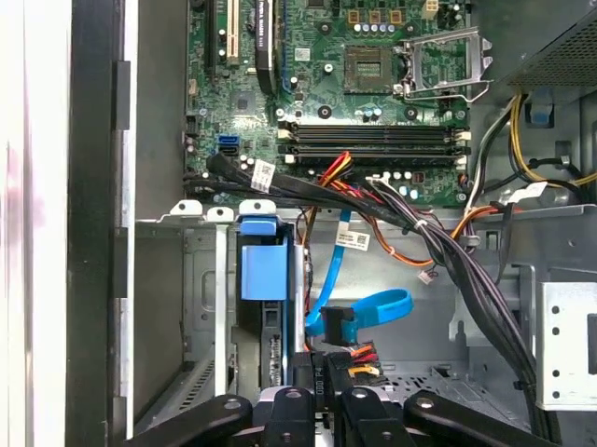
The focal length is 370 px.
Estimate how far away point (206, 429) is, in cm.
9.6
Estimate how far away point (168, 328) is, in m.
0.278
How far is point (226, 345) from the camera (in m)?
0.180
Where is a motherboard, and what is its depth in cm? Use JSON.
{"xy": [299, 83], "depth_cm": 32.0}
